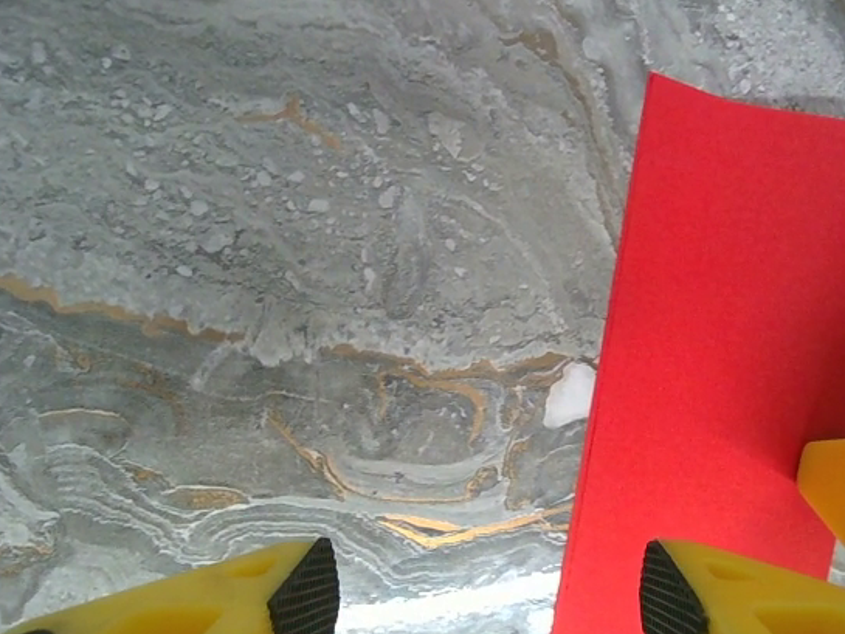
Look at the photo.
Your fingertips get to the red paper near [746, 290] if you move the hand 8 cm to the right, 1 cm up and 10 cm forward.
